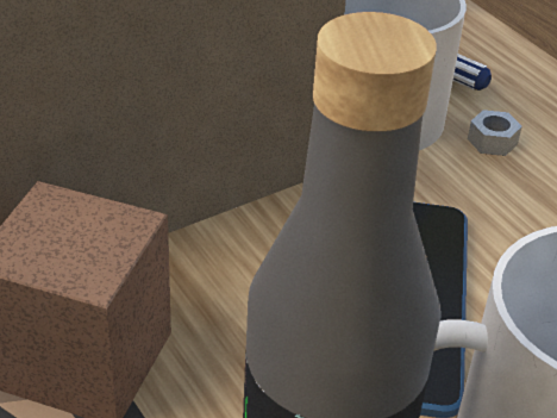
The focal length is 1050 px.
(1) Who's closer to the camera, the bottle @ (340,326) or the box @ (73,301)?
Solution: bottle
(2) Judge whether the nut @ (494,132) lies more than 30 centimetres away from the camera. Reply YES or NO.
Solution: YES.
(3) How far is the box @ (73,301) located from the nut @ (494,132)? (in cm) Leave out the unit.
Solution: 30.4
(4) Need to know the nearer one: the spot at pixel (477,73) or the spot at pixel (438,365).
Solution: spot at pixel (438,365)
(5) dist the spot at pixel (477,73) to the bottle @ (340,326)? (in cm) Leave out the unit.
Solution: 39.9
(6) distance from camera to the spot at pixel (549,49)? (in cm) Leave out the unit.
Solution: 230.2
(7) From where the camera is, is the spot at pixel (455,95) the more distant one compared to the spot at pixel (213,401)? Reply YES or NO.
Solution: YES.
